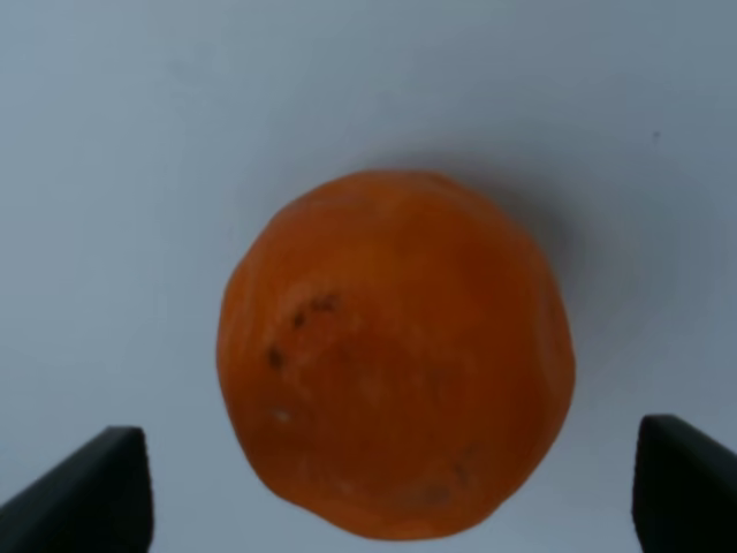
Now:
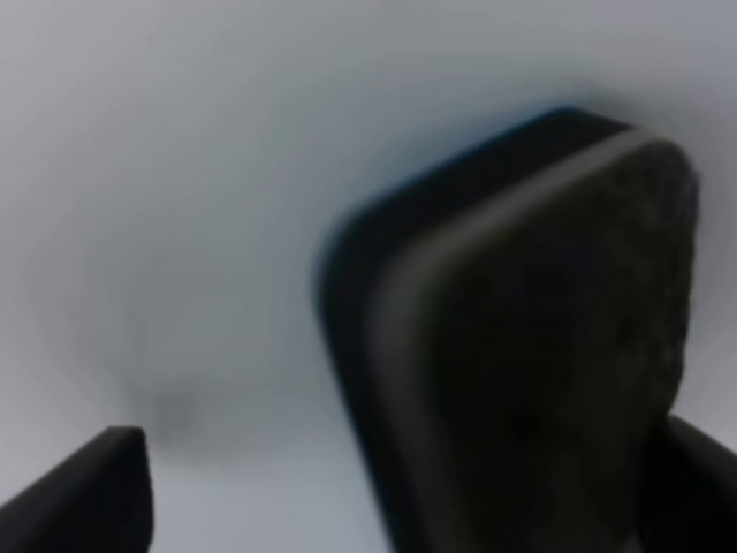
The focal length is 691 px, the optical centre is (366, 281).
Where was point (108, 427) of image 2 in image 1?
on the gripper
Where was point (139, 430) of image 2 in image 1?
on the gripper
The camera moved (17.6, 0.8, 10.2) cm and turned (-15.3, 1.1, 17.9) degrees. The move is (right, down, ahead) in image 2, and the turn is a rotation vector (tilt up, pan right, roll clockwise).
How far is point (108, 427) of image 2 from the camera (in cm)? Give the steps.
In image 1: it moves with the camera, so can't triangulate
Depth by eye ≈ 11.6 cm
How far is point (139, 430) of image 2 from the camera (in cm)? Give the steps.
In image 1: it moves with the camera, so can't triangulate
Depth by eye ≈ 11.9 cm
